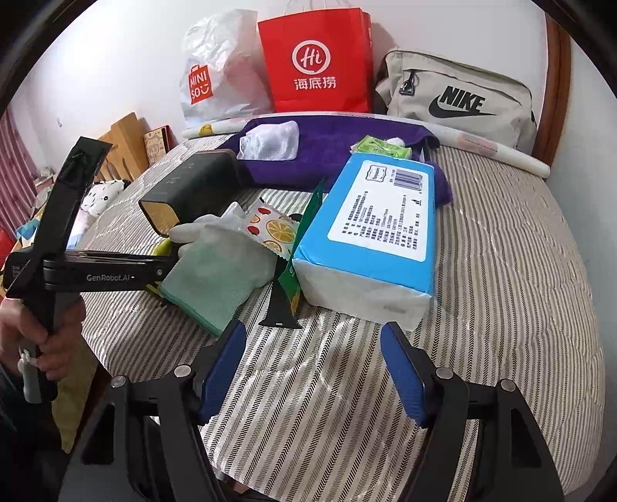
(1) Who's farther from the camera here, the spot at (234, 355) or the spot at (154, 286)?
Solution: spot at (154, 286)
(2) Which is farther out, the spot at (298, 324) or the spot at (397, 398)?
Solution: spot at (298, 324)
(3) How far away does the spot at (285, 301) sit from the point where this was shot, in millimetres? Roughly is fine. Digits only.
Solution: 192
(4) What distance is the spot at (319, 327) from the camera at, in millimetres? Roughly is fine. Digits only.
Solution: 177
